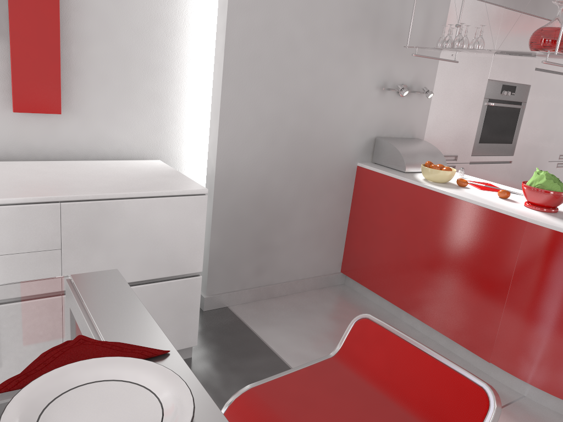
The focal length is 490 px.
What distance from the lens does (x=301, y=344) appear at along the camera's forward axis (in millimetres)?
2654

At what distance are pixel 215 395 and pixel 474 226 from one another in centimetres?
154

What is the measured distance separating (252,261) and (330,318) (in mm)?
591

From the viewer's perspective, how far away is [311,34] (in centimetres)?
275

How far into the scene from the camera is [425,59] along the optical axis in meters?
3.30

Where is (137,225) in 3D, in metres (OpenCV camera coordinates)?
(-0.59, 0.06, 2.01)

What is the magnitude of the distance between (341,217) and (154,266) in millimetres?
1539

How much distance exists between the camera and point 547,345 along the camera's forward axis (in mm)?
2279

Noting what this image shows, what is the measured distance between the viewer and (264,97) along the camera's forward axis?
2.70 meters

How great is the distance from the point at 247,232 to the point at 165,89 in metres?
0.93

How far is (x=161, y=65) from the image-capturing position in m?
2.55

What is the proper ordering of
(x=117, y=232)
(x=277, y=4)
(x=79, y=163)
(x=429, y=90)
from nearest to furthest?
(x=117, y=232) → (x=79, y=163) → (x=277, y=4) → (x=429, y=90)

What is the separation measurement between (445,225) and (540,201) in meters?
0.48

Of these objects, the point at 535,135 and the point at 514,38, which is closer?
the point at 514,38

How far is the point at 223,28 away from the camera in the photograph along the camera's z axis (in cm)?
249

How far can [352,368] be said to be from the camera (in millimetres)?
1189

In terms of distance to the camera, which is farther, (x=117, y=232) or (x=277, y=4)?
(x=277, y=4)

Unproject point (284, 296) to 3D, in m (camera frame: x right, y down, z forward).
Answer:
(0.02, 0.56, 3.18)

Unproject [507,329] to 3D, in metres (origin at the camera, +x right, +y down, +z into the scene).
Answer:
(1.12, 0.59, 2.42)

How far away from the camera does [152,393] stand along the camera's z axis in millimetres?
631

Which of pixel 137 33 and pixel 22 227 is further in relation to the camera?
pixel 137 33

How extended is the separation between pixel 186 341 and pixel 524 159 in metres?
3.47

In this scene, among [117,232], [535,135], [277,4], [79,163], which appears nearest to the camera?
[117,232]
